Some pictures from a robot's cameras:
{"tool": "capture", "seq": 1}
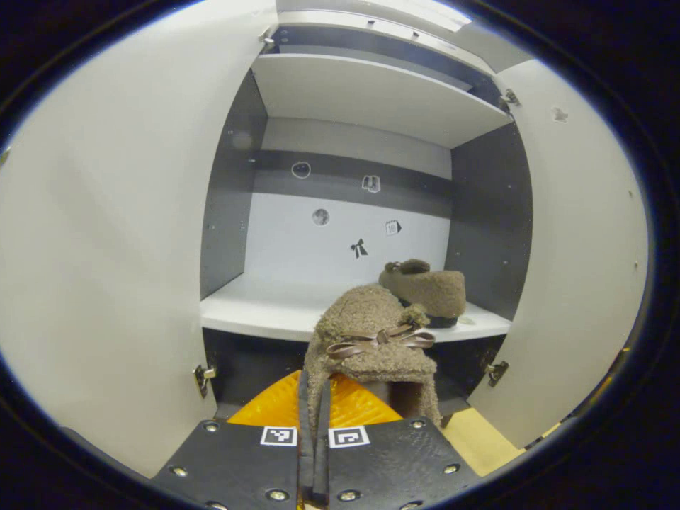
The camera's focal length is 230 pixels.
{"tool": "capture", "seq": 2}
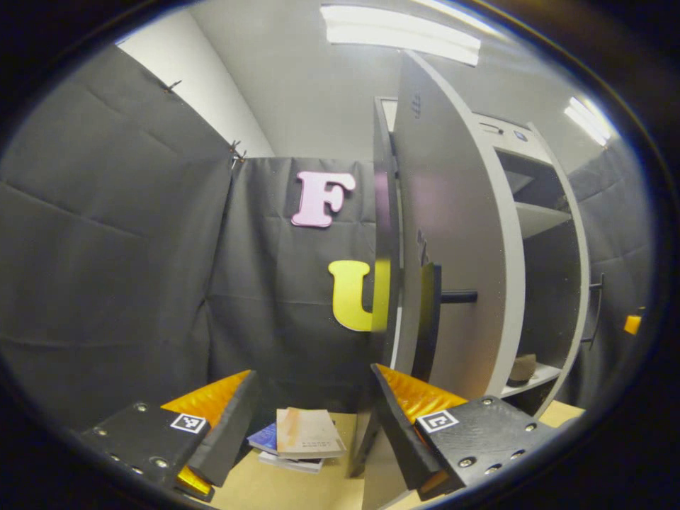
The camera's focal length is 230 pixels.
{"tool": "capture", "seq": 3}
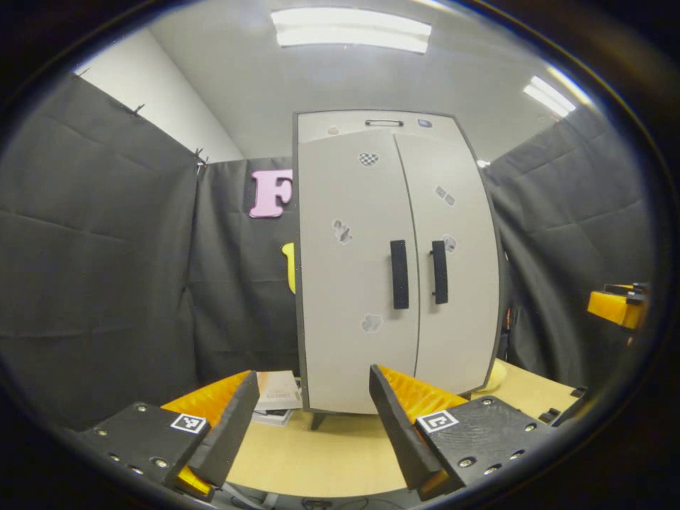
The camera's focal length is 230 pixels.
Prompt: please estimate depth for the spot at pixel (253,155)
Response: 127.9 inches

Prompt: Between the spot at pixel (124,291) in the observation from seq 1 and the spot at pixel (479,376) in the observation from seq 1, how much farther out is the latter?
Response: 8.9 inches

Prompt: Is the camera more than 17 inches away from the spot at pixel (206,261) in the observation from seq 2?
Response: yep

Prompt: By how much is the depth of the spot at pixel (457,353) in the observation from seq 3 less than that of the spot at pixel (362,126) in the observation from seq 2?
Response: 79.1 inches

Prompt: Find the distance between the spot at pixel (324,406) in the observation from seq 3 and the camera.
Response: 18.1 inches

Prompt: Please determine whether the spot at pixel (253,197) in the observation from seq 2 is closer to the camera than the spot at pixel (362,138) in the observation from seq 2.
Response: yep

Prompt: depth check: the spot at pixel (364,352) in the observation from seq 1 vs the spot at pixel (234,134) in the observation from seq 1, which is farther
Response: the spot at pixel (234,134) in the observation from seq 1

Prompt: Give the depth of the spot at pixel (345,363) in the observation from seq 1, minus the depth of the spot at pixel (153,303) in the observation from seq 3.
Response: -24.3 inches

